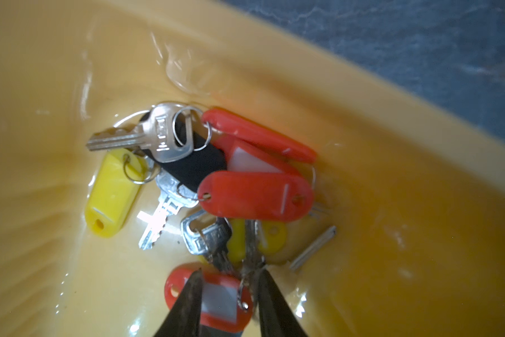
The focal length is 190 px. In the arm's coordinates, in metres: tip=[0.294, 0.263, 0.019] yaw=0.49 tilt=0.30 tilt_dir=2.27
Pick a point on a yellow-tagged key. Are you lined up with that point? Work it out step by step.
Yellow-tagged key: at (113, 194)
Where the gripper would land: (231, 275)
Offset right in the image ≈ -0.060 m
Offset up in the image ≈ 0.036 m
Image right, in the arm's axes = (cos(yaw), sin(yaw)) = (cos(0.49), sin(0.49)) = (0.882, 0.471)
Image up, in the arm's axes = (-sin(yaw), cos(yaw)) = (-0.471, 0.882)
Move = offset right × image right + offset up × image up = -0.060 × (0.882, 0.471) + 0.036 × (-0.471, 0.882) = (-0.070, 0.003) m
Target = tip + move = (0.294, 0.263) + (-0.070, 0.003) = (0.224, 0.266) m
Distance to move = √((-0.070)² + 0.003²) = 0.070 m
Lined up (within 0.02 m)? 0.070 ≥ 0.02, so no
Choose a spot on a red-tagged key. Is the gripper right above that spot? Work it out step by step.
Red-tagged key: at (259, 195)
Where the gripper would land: (231, 275)
Offset right in the image ≈ 0.012 m
Offset up in the image ≈ 0.041 m
Image right, in the arm's axes = (cos(yaw), sin(yaw)) = (cos(0.49), sin(0.49)) = (0.882, 0.471)
Image up, in the arm's axes = (-sin(yaw), cos(yaw)) = (-0.471, 0.882)
Move = offset right × image right + offset up × image up = 0.012 × (0.882, 0.471) + 0.041 × (-0.471, 0.882) = (-0.009, 0.042) m
Target = tip + move = (0.294, 0.263) + (-0.009, 0.042) = (0.285, 0.305) m
Distance to move = √((-0.009)² + 0.042²) = 0.043 m
Lined up (within 0.02 m)? 0.043 ≥ 0.02, so no
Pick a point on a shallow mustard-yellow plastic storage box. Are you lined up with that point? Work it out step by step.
Shallow mustard-yellow plastic storage box: at (70, 65)
Where the gripper would land: (231, 275)
Offset right in the image ≈ -0.058 m
Offset up in the image ≈ 0.089 m
Image right, in the arm's axes = (cos(yaw), sin(yaw)) = (cos(0.49), sin(0.49)) = (0.882, 0.471)
Image up, in the arm's axes = (-sin(yaw), cos(yaw)) = (-0.471, 0.882)
Move = offset right × image right + offset up × image up = -0.058 × (0.882, 0.471) + 0.089 × (-0.471, 0.882) = (-0.093, 0.051) m
Target = tip + move = (0.294, 0.263) + (-0.093, 0.051) = (0.201, 0.314) m
Distance to move = √((-0.093)² + 0.051²) = 0.106 m
Lined up (within 0.02 m)? 0.106 ≥ 0.02, so no
